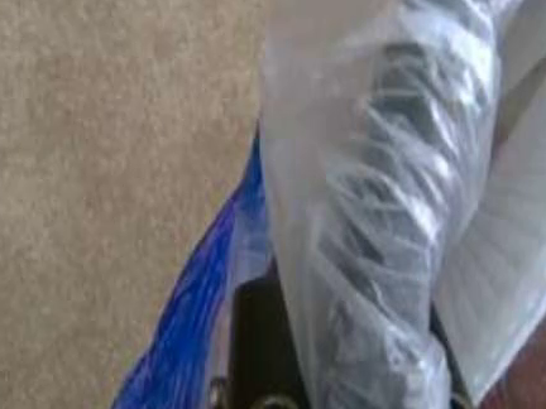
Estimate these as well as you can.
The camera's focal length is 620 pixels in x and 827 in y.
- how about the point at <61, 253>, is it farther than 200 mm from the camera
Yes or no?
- yes
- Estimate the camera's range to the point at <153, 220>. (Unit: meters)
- 0.471 m
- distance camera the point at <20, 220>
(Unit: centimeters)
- 43.1 cm
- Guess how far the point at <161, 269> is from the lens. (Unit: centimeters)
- 45.3 cm
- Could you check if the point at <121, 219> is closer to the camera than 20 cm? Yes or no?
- no
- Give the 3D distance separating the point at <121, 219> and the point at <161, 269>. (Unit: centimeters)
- 4.3 cm
